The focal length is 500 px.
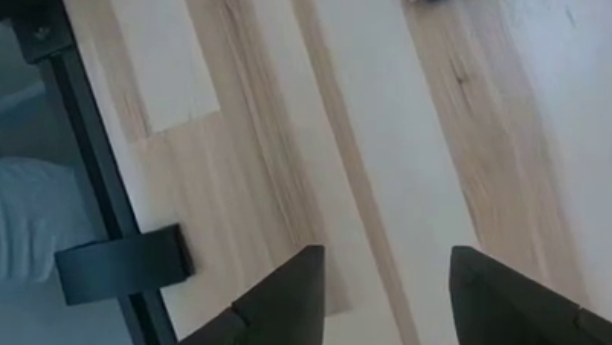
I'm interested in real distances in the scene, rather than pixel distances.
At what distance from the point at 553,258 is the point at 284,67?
0.140 metres

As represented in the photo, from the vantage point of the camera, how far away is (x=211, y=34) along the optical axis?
22.0cm

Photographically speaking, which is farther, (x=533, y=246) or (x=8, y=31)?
(x=8, y=31)

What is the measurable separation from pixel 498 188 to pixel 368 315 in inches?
3.07

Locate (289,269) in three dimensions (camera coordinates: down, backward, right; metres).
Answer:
(0.018, -0.091, -0.003)

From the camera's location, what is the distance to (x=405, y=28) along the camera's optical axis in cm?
20.5

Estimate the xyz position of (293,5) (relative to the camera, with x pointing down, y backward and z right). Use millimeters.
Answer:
(-71, -213, -5)

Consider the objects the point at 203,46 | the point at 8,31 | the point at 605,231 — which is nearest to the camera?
the point at 605,231

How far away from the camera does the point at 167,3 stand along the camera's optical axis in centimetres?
22.3

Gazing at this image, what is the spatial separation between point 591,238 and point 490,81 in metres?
0.077

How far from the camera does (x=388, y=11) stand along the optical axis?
20.6 cm

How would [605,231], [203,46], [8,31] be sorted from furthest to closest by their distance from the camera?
[8,31]
[203,46]
[605,231]

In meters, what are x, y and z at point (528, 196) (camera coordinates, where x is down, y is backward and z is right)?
(0.010, -0.199, 0.093)

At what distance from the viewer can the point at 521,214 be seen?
200 millimetres

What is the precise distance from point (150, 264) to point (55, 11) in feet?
0.396

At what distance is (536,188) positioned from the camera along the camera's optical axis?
0.651ft

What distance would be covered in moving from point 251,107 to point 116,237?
3.37 inches

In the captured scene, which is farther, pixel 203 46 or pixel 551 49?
pixel 203 46

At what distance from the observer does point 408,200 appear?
20.8cm

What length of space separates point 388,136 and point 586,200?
86 mm

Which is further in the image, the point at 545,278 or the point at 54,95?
the point at 54,95

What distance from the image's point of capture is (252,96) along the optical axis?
0.716 feet

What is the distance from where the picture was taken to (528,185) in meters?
0.199
